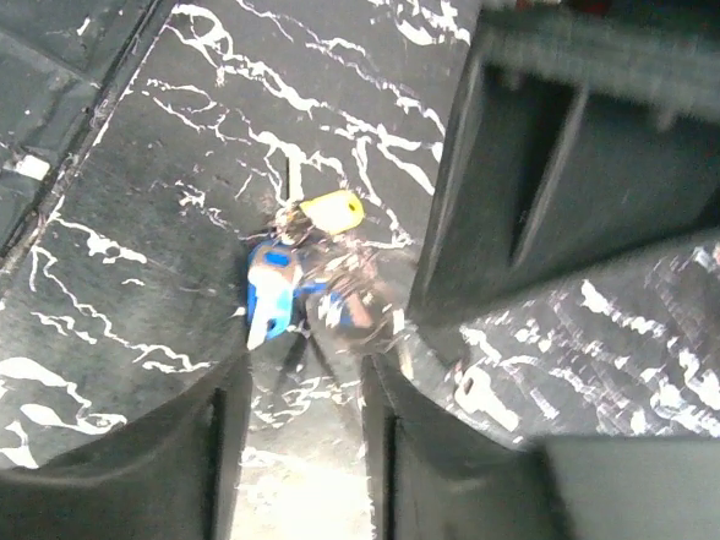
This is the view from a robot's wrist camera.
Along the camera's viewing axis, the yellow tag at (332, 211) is 0.30m out.
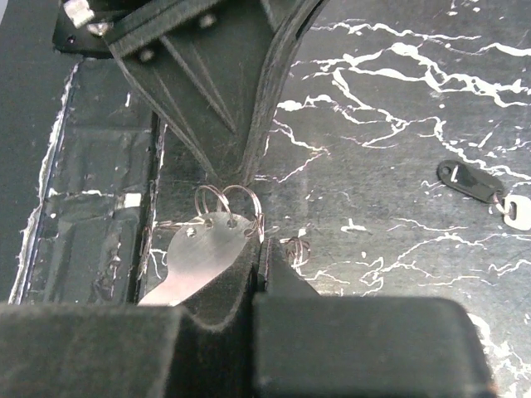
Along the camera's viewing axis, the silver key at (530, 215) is 0.25m out.
